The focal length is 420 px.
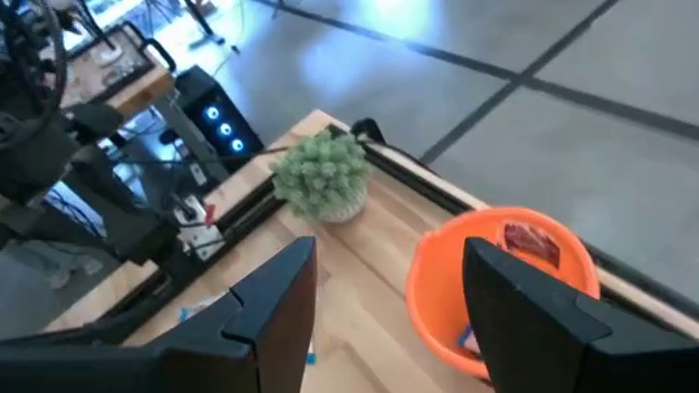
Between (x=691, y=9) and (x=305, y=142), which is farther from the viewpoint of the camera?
(x=691, y=9)

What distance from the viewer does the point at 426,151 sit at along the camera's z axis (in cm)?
195.9

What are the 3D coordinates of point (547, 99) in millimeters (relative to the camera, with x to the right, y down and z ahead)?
(895, -439, 1867)

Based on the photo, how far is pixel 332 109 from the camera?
2518 mm

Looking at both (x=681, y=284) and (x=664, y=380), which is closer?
(x=664, y=380)

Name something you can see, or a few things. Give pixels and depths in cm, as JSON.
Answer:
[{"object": "orange basket", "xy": [442, 278], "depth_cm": 44.8}]

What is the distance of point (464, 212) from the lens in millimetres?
592

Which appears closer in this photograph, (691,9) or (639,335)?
(639,335)

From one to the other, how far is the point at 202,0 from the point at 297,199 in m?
4.604

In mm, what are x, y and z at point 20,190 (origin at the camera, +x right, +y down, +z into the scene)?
(-290, -6, 376)

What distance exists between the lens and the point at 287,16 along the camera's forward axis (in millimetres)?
3858

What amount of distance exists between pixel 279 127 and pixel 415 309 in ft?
7.636

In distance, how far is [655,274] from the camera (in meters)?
1.217

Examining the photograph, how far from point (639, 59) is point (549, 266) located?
73.83 inches

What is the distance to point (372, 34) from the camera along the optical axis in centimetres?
295.7

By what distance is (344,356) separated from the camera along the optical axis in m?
0.540

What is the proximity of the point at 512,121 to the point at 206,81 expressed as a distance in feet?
5.019

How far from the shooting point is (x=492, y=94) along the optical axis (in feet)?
6.674
